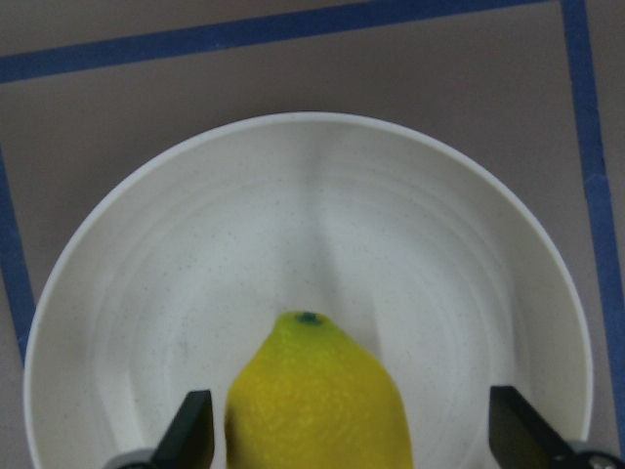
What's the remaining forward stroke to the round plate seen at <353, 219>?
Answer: 2.1cm
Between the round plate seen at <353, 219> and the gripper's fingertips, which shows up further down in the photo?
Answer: the gripper's fingertips
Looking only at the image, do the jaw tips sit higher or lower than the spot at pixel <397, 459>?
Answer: higher
